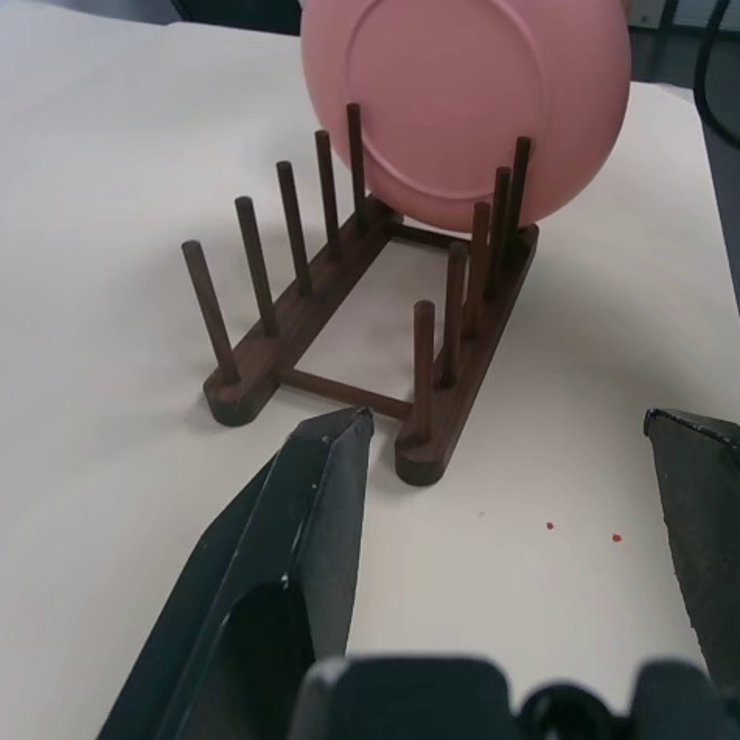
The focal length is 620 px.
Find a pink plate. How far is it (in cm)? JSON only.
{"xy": [453, 78], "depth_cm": 28.9}
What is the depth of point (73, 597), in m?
0.217
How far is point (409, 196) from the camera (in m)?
0.335
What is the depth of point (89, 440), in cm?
26.5
